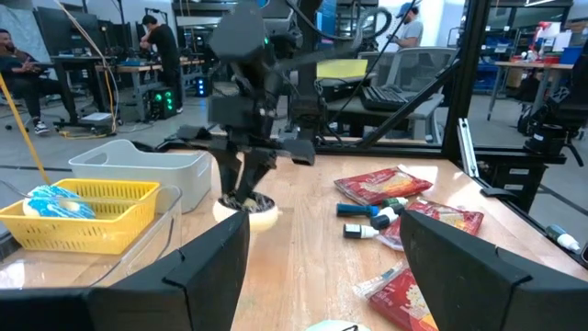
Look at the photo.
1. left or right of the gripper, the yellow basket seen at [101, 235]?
left
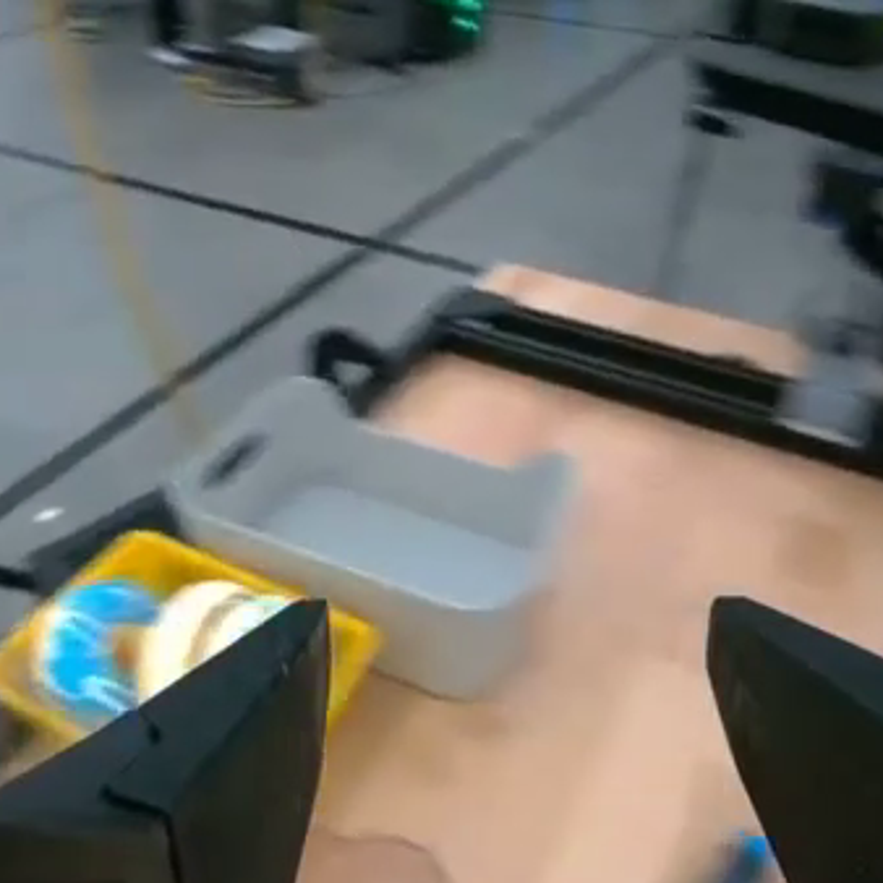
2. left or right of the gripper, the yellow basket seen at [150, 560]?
left
